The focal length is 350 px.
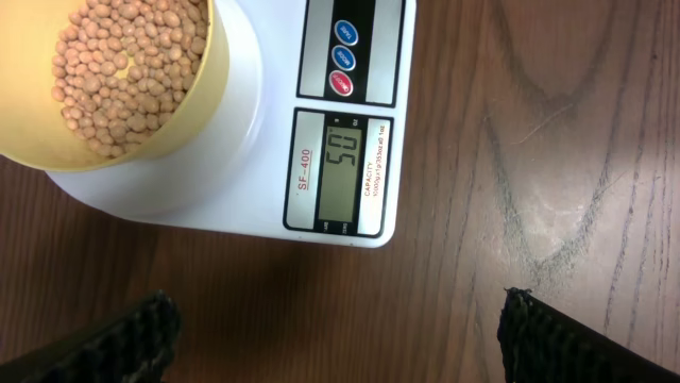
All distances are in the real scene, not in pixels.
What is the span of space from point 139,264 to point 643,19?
1.115 feet

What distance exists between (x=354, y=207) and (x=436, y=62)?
10.2 cm

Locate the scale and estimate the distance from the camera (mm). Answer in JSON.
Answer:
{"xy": [239, 171], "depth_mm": 194}

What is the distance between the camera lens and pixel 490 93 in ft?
0.673

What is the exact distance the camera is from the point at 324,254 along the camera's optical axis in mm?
209

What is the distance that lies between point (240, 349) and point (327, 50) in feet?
0.614

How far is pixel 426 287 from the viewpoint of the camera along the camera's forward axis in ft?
0.662

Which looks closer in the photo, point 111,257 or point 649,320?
point 649,320

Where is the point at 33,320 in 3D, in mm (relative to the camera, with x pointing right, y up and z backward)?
(-207, -86, -229)

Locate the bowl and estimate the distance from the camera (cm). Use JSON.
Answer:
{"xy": [204, 94], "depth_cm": 14.7}

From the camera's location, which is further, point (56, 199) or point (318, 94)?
point (56, 199)

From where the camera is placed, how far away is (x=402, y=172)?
0.207 metres

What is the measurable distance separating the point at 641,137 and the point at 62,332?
0.378 metres

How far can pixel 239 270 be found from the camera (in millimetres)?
214

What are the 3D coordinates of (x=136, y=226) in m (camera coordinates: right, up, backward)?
(-0.134, -0.022, -0.223)

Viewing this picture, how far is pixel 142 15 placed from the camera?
18.0 centimetres

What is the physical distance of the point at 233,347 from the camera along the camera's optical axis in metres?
0.212

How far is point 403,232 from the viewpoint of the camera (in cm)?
20.5
